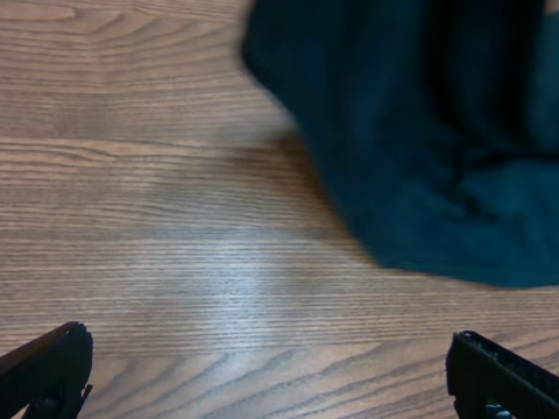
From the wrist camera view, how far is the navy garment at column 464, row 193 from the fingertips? 29.2 cm
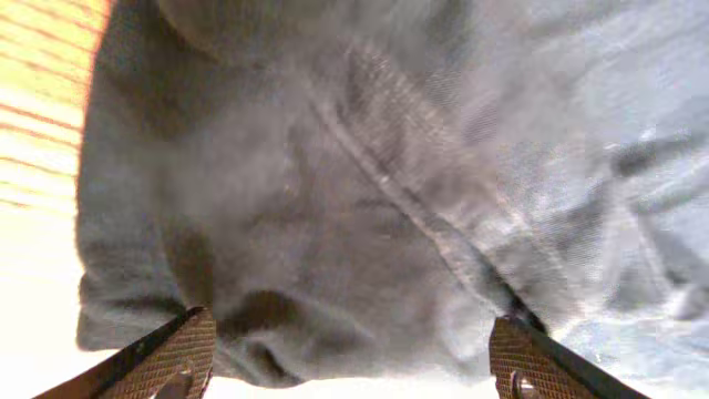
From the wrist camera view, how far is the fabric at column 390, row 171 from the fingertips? 5.3 cm
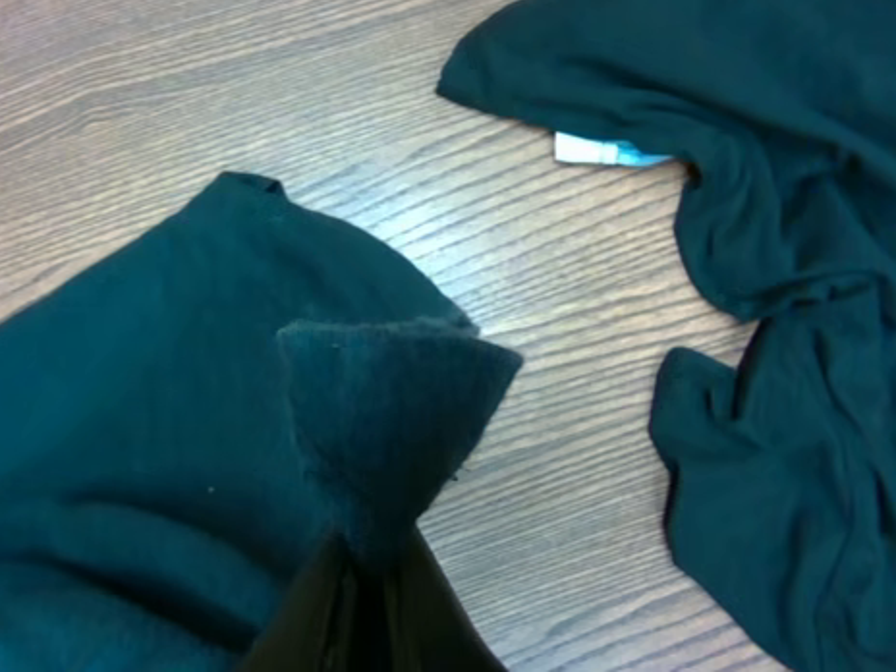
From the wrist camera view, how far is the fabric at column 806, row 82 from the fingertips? 37.5 cm
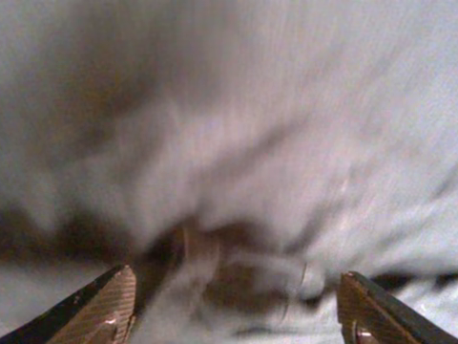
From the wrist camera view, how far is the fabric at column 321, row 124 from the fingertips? 8.3 cm
